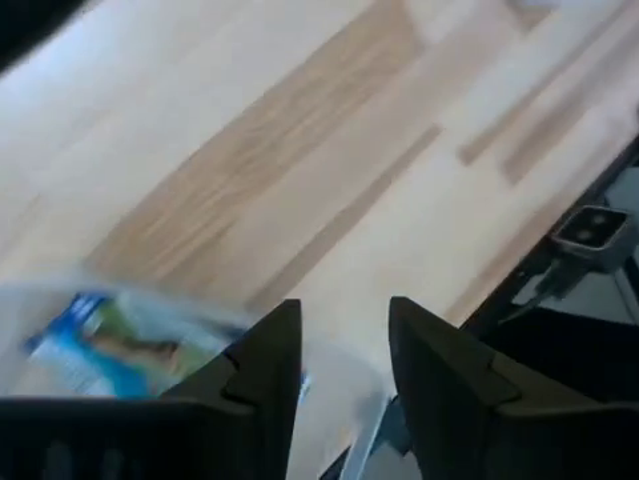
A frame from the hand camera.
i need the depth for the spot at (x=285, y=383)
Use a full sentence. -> The spot at (x=285, y=383) has a depth from the camera of 0.077 m.
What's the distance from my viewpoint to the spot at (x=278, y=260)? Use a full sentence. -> The distance from the camera to the spot at (x=278, y=260) is 0.283 m.
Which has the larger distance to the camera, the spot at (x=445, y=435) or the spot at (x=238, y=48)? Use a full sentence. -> Of the pair the spot at (x=445, y=435) and the spot at (x=238, y=48), the one farther out is the spot at (x=238, y=48).
